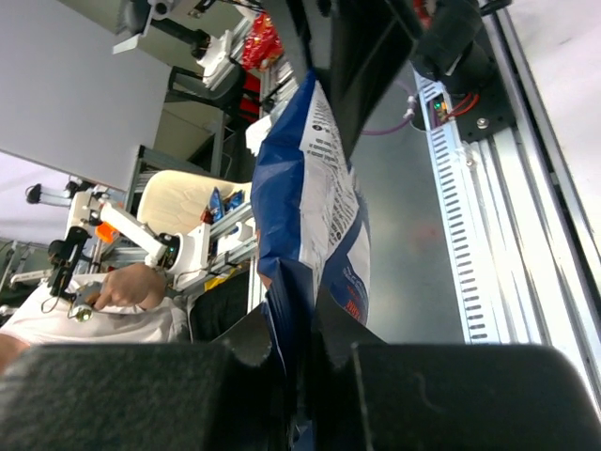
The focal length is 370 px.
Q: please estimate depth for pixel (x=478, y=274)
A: 17 inches.
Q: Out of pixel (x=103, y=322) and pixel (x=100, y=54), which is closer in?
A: Pixel (x=103, y=322).
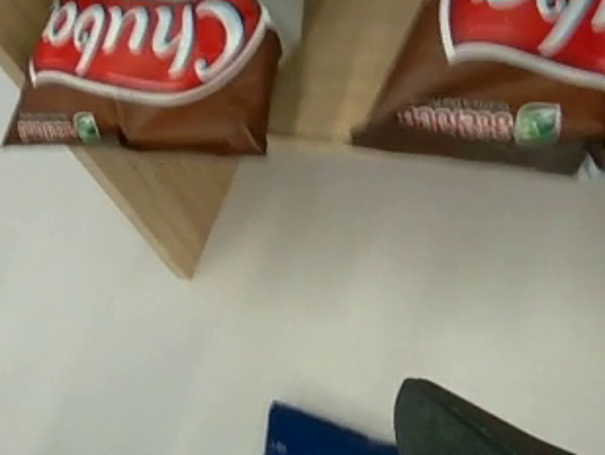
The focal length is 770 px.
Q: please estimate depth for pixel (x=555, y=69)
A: 13 inches.
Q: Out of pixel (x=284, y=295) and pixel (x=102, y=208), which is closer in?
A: Pixel (x=284, y=295).
